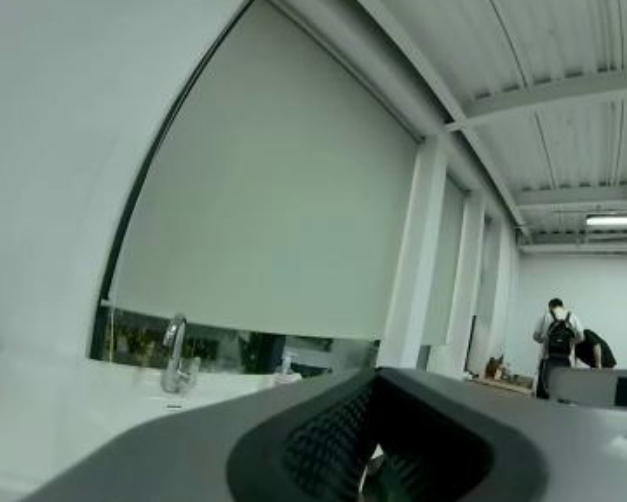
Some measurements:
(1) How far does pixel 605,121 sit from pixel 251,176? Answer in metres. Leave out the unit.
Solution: 2.670
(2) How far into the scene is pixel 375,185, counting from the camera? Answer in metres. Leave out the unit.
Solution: 1.585
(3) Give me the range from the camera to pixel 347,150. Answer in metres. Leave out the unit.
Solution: 1.441
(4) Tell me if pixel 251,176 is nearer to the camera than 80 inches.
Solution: Yes.
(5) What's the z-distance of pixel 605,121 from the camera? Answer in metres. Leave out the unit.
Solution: 1.181
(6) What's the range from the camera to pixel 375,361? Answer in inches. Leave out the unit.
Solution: 80.5
